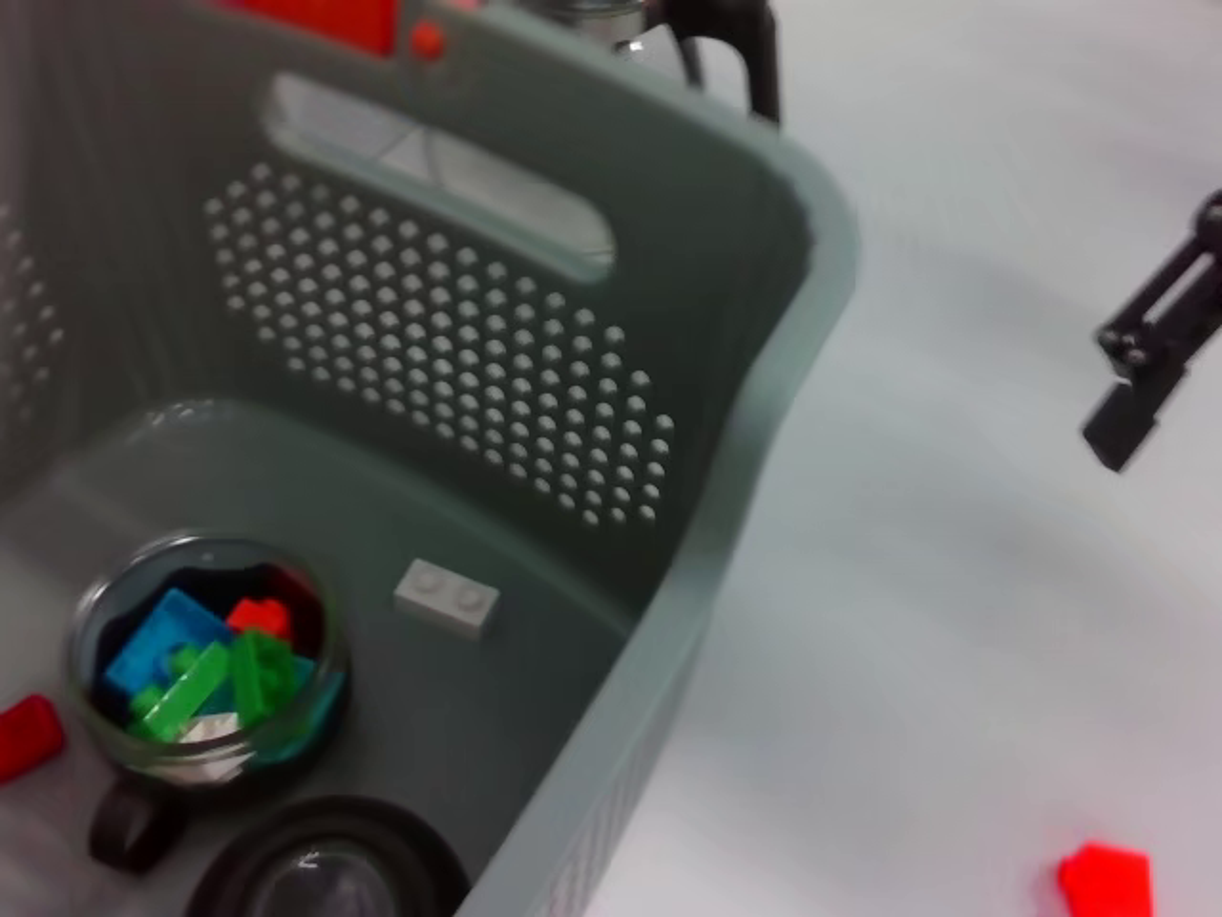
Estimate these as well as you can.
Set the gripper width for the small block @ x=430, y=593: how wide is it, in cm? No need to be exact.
About 2 cm, judging by the image.
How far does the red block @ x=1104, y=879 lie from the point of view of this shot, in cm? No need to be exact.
Maybe 34 cm.
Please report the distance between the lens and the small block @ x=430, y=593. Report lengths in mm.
Estimated at 382 mm.
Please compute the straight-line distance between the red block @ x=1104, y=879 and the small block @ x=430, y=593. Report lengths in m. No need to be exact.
Looks like 0.22 m.
